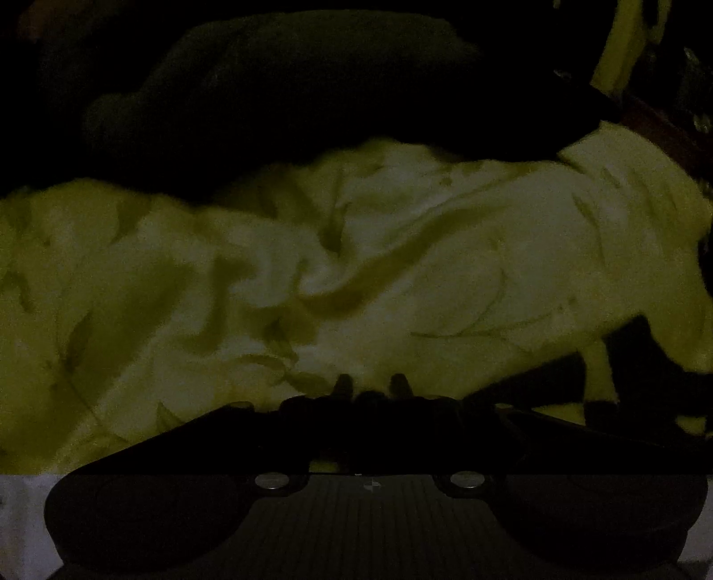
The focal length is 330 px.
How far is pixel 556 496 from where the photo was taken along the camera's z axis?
0.050 metres

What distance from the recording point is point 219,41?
0.437 feet

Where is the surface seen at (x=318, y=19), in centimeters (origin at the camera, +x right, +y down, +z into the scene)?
(-2.6, -17.0, 14.6)

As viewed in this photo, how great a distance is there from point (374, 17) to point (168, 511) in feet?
0.828

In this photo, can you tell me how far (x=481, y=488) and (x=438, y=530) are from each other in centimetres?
1.6

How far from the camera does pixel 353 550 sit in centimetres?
4.2

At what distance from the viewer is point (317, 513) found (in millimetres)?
51

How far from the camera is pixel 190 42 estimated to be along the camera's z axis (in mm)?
130

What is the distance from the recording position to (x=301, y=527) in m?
0.047

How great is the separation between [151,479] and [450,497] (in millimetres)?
63

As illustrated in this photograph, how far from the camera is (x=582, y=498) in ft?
0.153

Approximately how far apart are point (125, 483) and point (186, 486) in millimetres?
15

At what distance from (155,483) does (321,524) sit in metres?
0.037

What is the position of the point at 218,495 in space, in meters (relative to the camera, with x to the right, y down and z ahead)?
(-0.029, 0.039, 0.054)

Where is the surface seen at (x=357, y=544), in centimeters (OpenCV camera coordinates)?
(-0.1, 4.0, 4.4)

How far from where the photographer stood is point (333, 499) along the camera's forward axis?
0.056 metres

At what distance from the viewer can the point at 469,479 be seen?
60mm
